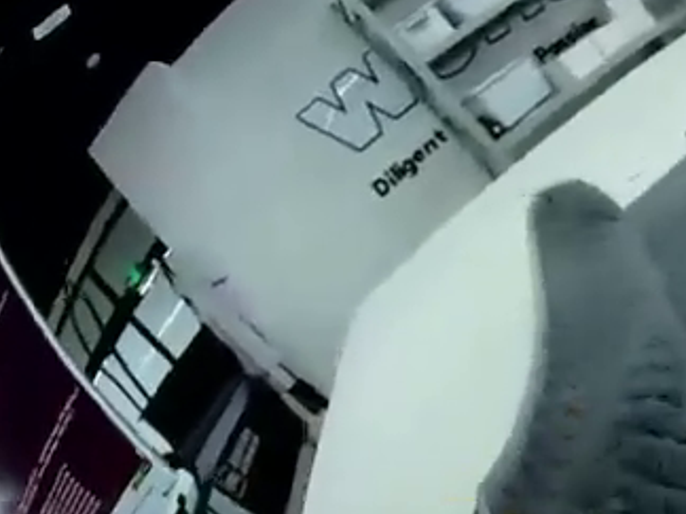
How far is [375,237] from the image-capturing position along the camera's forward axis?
269.3cm

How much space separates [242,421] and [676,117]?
227.1cm

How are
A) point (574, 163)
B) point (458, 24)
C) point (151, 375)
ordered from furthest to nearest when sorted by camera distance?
point (151, 375)
point (458, 24)
point (574, 163)

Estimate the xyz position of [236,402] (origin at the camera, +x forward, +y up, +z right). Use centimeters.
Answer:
(229.9, -74.3, -60.8)

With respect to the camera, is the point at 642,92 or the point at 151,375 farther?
the point at 151,375

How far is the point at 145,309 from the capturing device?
3.500 metres

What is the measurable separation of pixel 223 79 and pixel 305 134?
677 millimetres

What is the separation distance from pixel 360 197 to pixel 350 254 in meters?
0.344

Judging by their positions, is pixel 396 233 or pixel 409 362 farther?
pixel 396 233

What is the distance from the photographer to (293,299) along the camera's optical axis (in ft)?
8.859

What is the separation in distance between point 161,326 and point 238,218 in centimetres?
140.2

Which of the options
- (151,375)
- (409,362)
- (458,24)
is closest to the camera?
(409,362)

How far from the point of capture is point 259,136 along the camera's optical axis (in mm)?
2677

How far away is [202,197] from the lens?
8.830 ft

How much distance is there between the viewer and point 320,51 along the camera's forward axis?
102.46 inches

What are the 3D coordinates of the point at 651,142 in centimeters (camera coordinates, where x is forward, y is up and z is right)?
(41.8, 14.8, 33.7)

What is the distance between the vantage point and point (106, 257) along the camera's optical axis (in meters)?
3.464

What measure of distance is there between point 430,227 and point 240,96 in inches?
57.42

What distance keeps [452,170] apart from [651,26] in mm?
1493

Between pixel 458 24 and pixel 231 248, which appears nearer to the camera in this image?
pixel 458 24

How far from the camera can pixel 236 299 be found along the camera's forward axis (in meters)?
2.665

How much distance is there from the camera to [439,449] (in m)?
0.292

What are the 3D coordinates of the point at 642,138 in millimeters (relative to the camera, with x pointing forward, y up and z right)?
(449, 162, 349)
